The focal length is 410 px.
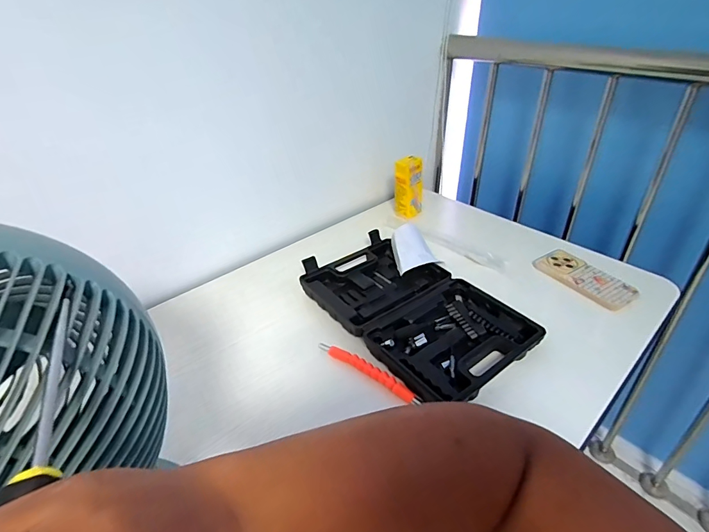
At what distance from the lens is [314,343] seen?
0.604m

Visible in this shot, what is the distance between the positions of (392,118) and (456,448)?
909mm

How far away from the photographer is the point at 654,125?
758mm

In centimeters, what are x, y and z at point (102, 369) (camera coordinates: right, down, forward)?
(-14.2, 5.8, 23.4)

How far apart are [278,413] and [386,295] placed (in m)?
0.263

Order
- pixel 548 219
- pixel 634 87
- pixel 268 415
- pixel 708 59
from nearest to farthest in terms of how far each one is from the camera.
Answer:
pixel 268 415
pixel 708 59
pixel 634 87
pixel 548 219

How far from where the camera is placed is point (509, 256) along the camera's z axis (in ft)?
3.223

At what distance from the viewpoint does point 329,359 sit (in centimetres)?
57.9

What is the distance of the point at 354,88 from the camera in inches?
37.82

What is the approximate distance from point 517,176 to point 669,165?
1.104ft

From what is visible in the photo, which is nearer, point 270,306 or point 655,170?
point 270,306

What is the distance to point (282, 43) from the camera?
2.942 feet

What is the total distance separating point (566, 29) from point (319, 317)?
1.029 meters

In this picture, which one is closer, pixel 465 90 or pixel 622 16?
pixel 622 16

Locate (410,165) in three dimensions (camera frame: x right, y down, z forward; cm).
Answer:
(12.3, -21.9, 87.8)

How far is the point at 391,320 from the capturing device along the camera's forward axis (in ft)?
2.024

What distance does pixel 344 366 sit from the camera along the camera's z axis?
56.8 centimetres

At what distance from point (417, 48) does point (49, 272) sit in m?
0.929

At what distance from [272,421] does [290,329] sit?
6.05 inches

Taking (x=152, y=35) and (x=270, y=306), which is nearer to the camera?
(x=270, y=306)

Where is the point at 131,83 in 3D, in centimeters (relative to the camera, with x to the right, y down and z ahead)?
(-45.7, -37.5, 82.7)

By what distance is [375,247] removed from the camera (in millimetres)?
790

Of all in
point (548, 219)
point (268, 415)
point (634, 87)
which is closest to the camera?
point (268, 415)
